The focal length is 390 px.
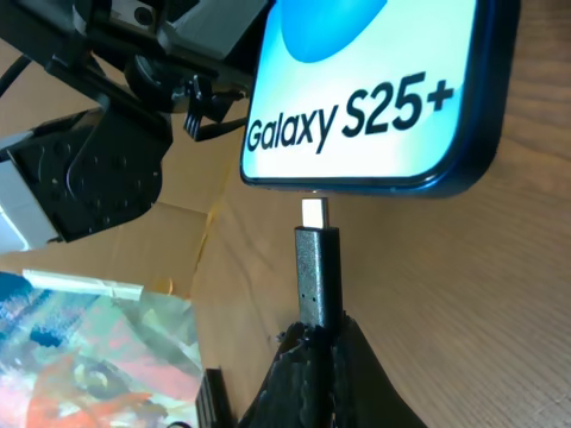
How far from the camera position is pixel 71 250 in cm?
82.7

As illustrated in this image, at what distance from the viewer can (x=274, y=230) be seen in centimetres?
52.2

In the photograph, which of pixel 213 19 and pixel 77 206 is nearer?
pixel 213 19

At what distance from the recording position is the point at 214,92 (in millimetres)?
170

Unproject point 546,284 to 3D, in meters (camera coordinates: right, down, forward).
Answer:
(0.125, 0.034, 0.176)

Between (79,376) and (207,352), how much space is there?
434 mm

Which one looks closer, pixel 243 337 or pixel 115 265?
pixel 243 337

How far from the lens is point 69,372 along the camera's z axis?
0.907 metres

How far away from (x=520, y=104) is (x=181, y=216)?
2.478 feet

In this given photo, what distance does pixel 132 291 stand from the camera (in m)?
0.894

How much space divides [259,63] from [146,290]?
882mm

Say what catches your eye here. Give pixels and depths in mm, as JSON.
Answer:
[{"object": "charger plug", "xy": [317, 272], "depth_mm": 87}]

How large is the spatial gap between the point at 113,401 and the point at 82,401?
2.59 inches

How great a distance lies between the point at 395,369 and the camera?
25.4 cm

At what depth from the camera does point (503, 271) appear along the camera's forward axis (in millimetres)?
198

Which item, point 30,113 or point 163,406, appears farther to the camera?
point 163,406

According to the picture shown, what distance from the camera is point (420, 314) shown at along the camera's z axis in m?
0.246

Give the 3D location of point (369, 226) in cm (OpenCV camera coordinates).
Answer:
(7.1, 1.0, 32.3)
